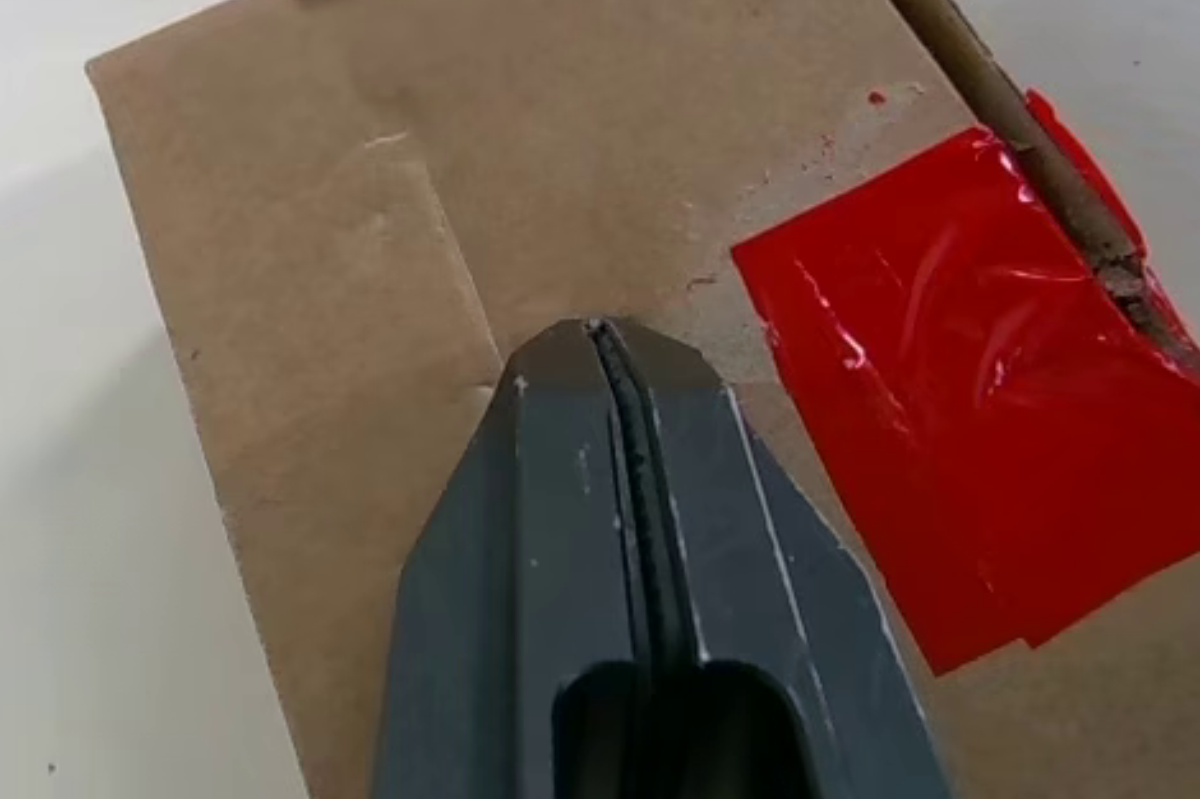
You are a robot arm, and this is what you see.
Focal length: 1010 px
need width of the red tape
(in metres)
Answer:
about 0.03 m
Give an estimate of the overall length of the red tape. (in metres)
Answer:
about 0.04 m
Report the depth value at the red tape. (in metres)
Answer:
about 0.09 m
